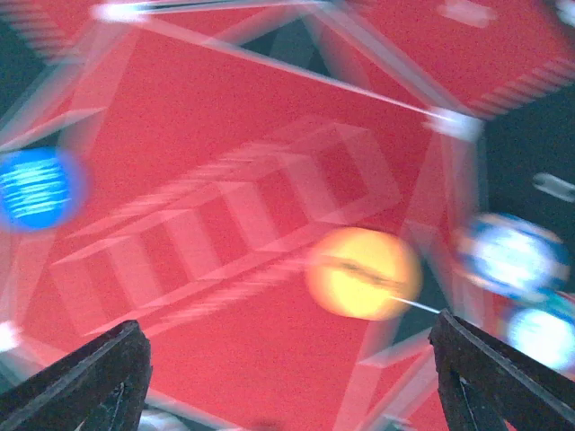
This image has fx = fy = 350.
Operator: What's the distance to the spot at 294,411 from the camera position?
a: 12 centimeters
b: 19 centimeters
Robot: b
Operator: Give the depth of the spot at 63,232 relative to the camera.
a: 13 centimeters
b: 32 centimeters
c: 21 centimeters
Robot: c
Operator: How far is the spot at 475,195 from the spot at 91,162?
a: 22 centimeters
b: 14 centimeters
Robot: a
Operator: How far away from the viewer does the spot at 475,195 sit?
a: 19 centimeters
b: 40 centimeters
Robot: a
